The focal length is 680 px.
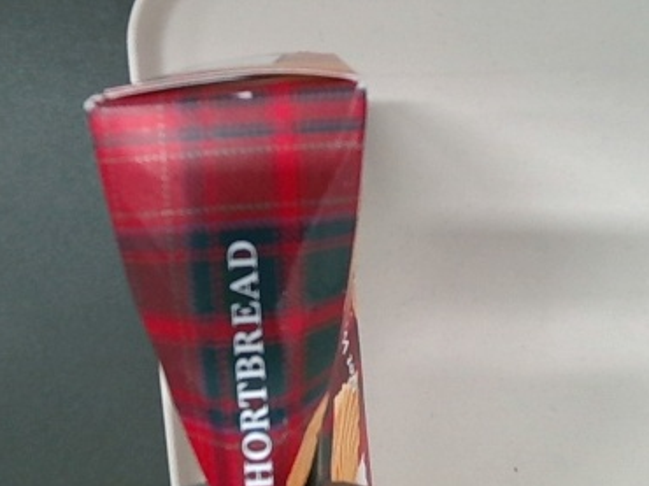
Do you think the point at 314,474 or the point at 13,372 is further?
the point at 13,372

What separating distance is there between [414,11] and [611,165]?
0.094 m

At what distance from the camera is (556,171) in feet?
0.835

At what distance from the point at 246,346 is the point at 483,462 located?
7.89 inches

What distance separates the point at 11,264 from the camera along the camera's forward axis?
246 millimetres

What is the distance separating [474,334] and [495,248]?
0.111 feet

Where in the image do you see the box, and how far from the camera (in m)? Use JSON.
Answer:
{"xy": [241, 307], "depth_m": 0.093}

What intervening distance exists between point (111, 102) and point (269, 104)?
0.067 ft

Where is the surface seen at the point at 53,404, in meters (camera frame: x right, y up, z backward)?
(-0.101, -0.060, -0.254)

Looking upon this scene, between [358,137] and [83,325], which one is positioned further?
[83,325]

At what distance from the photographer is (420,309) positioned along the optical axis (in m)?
0.257

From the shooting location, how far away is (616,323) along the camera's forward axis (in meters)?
0.264

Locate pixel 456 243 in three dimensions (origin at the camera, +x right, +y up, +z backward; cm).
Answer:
(5.0, 0.0, -25.5)

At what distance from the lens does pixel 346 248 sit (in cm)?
9.8

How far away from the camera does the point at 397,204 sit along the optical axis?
9.91 inches

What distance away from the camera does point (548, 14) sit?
24.7cm

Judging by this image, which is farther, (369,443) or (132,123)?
(369,443)

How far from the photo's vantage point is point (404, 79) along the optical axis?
9.68 inches
